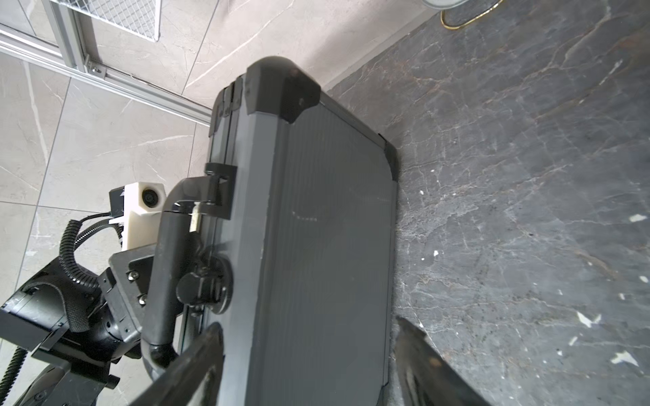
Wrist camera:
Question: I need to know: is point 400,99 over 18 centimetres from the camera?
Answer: yes

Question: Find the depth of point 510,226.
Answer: 21.3 centimetres

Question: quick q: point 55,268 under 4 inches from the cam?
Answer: no

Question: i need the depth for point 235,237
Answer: 15.8 centimetres

